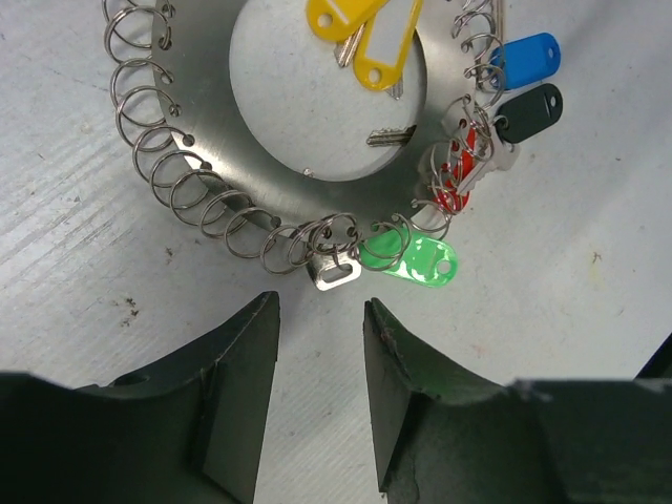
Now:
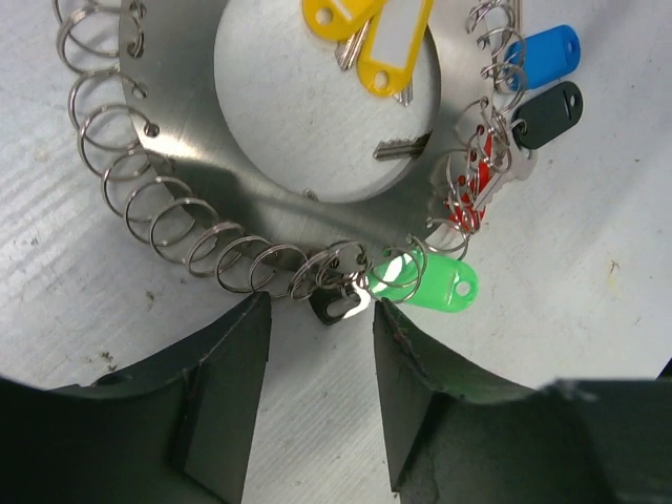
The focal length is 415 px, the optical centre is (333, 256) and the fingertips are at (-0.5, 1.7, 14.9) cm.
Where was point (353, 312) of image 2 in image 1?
[345, 280]
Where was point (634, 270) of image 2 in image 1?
[617, 262]
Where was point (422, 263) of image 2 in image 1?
[407, 238]
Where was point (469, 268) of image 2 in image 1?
[453, 248]
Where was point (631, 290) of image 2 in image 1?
[614, 281]
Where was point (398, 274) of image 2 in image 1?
[385, 247]
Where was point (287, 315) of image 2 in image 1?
[286, 280]
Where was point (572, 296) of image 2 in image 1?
[555, 283]
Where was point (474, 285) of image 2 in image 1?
[457, 264]
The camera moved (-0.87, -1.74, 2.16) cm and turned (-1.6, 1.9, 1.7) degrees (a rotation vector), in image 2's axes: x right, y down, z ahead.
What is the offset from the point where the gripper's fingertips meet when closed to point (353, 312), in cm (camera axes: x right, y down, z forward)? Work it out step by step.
Match in image 1: (345, 280)
Lens distortion: small
Without the rotation = (345, 280) rotated by (1.6, -1.9, -1.7) degrees = (332, 268)
Parallax in y = 268 - 312 = -44 px
Pixels from centre = 268 - 256 = 12 px
Depth = (focal length · move down - pixels from centre · move ahead) / parallax = (415 · (-1.74) - 12 · 2.16) / (-44) = (-722.1 - 25.92) / (-44) = -748.02 / (-44) = 17.0 cm
Right of the camera = (x - centre x) · depth / focal length = (353 - 333) · 17.0 / 415 = 0.8 cm
Down from the camera = (y - centre y) · depth / focal length = (312 - 256) · 17.0 / 415 = 2.3 cm
Offset = (right, down, depth) - fingertips = (0.8, 2.3, 17.0) - (-0.5, 1.7, 14.9) = (1.3, 0.6, 2.1) cm
Between the fingers? no
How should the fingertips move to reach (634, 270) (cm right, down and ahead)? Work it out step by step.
Match in image 1: (617, 262)
Lens distortion: small
Without the rotation = (617, 262) rotated by (1.6, -1.9, -1.7) degrees = (597, 242)
Parallax in x = 597 - 634 = -37 px
Pixels from centre = 597 - 333 = 264 px
Depth = (focal length · move right - pixels from centre · move ahead) / parallax = (415 · (-0.87) - 264 · 2.16) / (-37) = (-361.05 - 570.24) / (-37) = -931.29 / (-37) = 25.2 cm
Right of the camera ≈ 18.6 cm
Down from the camera ≈ 0.8 cm
Offset = (right, down, depth) - fingertips = (18.6, 0.8, 25.2) - (-0.5, 1.7, 14.9) = (19.1, -0.9, 10.3) cm
Between the fingers? no
